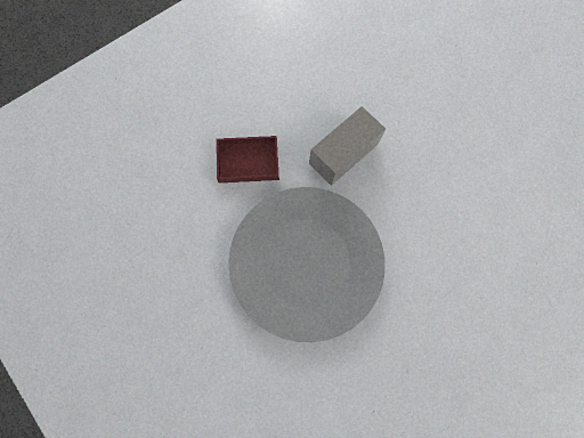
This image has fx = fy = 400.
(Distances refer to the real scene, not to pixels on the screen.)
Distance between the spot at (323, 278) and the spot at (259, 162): 20.1 cm
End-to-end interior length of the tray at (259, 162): 8.6 cm
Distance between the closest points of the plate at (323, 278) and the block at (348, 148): 1.4 cm
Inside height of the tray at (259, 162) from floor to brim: 1.4 cm
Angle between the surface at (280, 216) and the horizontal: 17 degrees
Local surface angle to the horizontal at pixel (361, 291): 14 degrees
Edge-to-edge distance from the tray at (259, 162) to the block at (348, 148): 4.7 cm
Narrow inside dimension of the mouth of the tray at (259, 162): 6.0 cm
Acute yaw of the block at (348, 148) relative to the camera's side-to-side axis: 43 degrees
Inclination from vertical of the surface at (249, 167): 90 degrees
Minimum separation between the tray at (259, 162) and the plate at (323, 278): 2.3 cm
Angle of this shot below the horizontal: 74 degrees
